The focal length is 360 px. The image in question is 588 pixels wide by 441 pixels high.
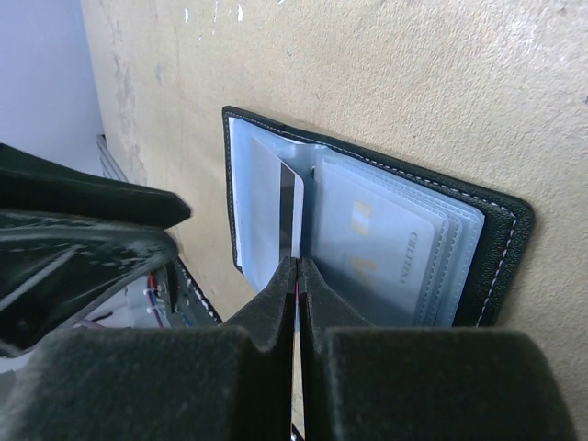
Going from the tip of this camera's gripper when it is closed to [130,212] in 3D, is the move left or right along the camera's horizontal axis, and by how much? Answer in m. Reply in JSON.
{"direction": "left", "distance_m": 0.069}

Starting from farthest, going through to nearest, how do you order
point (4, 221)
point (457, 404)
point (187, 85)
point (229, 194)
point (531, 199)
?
point (187, 85) > point (229, 194) > point (4, 221) > point (531, 199) > point (457, 404)

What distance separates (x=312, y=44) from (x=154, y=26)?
0.199 meters

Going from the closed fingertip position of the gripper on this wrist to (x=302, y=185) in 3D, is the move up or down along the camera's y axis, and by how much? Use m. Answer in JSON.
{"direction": "up", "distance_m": 0.031}

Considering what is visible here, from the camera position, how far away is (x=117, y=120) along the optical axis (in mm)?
486

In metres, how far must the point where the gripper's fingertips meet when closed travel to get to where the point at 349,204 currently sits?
0.038

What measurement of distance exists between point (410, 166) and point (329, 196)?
34mm

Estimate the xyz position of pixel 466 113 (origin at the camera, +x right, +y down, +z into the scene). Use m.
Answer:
(0.043, -0.029, 0.094)

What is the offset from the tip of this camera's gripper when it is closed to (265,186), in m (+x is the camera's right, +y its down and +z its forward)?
(-0.014, -0.033, 0.014)

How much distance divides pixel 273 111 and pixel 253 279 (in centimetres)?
9.5

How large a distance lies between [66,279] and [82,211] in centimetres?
2.8

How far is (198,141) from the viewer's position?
25.4cm

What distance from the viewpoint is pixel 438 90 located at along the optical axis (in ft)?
0.323

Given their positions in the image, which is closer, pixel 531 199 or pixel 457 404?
pixel 457 404

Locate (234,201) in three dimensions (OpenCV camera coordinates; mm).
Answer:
(-37, -13, 204)

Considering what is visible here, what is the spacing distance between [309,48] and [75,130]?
0.609 metres

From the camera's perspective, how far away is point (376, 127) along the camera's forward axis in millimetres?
119

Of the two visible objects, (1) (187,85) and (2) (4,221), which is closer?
(2) (4,221)

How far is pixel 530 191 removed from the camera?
0.085 m

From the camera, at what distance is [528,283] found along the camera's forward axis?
0.090m

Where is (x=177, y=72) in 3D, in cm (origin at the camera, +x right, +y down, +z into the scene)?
(-8.7, -10.9, 25.6)

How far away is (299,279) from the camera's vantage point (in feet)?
0.390

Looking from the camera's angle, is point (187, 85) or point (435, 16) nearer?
point (435, 16)

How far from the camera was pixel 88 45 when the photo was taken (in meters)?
0.523

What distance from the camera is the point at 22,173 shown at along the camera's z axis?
137mm

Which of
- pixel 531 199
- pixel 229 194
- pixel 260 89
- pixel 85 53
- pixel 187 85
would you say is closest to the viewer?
pixel 531 199

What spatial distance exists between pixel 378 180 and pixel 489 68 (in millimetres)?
44
